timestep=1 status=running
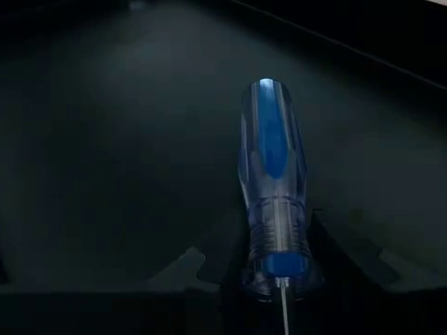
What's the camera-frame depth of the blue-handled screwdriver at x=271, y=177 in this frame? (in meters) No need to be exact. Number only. 0.10
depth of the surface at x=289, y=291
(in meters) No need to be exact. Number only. 0.08
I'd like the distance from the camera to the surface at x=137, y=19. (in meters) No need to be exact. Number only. 0.24
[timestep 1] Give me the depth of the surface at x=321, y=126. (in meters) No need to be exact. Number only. 0.15
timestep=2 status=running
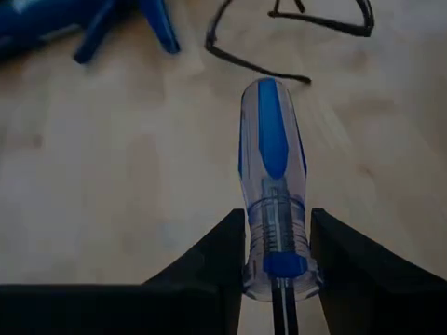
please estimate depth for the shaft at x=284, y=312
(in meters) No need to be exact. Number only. 0.08
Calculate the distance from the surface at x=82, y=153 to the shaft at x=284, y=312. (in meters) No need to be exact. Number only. 0.25
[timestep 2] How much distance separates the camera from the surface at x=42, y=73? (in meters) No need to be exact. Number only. 0.37
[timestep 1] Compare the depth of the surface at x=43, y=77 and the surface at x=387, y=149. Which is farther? surface at x=43, y=77
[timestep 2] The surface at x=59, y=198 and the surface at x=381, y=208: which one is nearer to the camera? surface at x=381, y=208
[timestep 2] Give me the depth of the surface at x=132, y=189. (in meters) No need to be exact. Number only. 0.24
